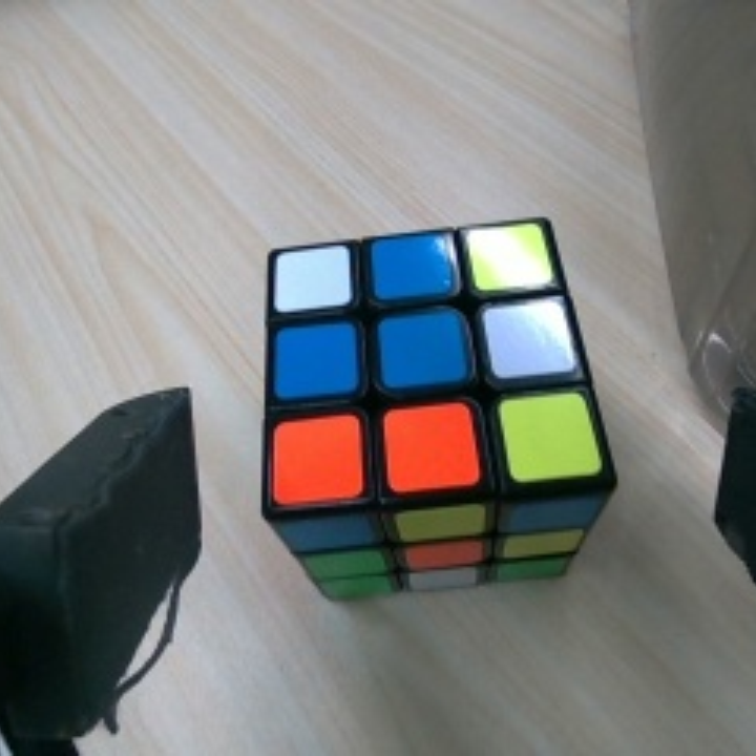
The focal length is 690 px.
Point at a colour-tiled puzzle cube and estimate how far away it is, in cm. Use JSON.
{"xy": [439, 470], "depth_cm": 10.9}
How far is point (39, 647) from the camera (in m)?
0.063
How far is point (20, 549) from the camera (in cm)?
6.1
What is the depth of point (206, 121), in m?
0.244
